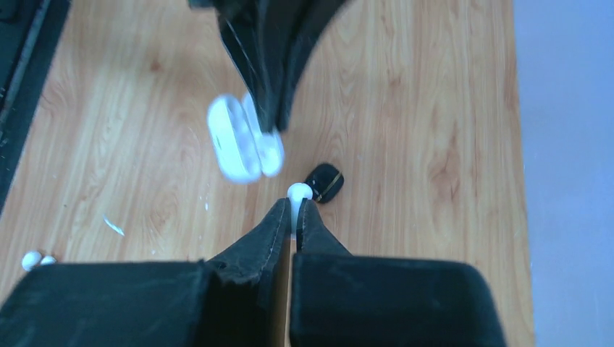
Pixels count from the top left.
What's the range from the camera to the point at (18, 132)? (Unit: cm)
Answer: Estimated at 35.8 centimetres.
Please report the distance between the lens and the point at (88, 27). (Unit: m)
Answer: 0.400 metres or so.
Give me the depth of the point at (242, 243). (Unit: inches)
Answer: Somewhere near 3.6 inches.
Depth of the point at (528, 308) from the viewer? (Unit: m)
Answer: 0.464 metres or so.
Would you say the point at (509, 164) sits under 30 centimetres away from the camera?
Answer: Nope.
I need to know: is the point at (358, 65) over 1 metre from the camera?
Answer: Nope.
